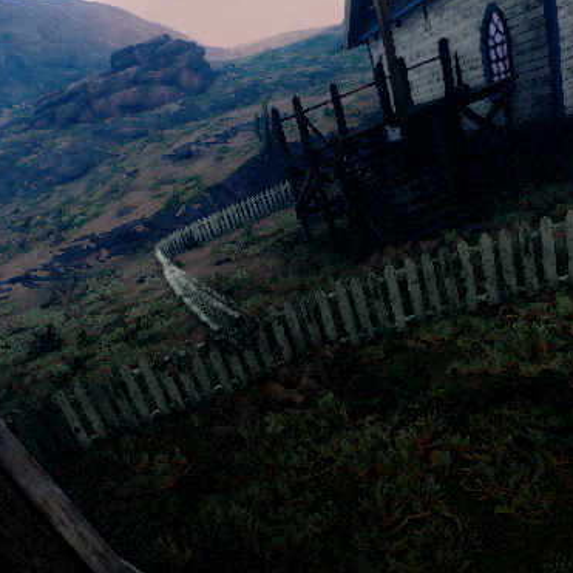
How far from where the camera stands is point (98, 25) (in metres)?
73.6

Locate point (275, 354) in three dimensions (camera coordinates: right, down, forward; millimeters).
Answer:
(-205, 1112, 7873)

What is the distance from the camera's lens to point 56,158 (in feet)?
127

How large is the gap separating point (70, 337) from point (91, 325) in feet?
3.42

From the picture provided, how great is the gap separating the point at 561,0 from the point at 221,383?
11.9 m

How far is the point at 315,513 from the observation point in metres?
4.48

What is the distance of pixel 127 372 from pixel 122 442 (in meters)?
1.01

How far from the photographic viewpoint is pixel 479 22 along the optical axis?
51.2ft

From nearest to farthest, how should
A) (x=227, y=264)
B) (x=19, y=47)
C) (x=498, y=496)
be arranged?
1. (x=498, y=496)
2. (x=227, y=264)
3. (x=19, y=47)

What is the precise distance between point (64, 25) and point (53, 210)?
164ft

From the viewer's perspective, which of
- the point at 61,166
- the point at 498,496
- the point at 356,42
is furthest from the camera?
the point at 61,166

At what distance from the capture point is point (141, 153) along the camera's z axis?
37006 millimetres

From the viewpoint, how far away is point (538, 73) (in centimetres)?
1413

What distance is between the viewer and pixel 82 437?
6.74m

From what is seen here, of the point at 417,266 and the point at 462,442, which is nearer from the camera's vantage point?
the point at 462,442

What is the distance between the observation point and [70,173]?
125 ft

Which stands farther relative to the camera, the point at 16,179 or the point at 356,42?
the point at 16,179

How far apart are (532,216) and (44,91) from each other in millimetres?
60322

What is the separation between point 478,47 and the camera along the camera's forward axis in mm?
15979

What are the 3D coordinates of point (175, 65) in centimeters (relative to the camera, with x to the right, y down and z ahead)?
(-1102, -2066, 4995)

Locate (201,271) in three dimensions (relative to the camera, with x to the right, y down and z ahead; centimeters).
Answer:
(-284, -44, 1613)

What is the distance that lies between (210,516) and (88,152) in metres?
39.4

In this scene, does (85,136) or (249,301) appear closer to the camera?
(249,301)
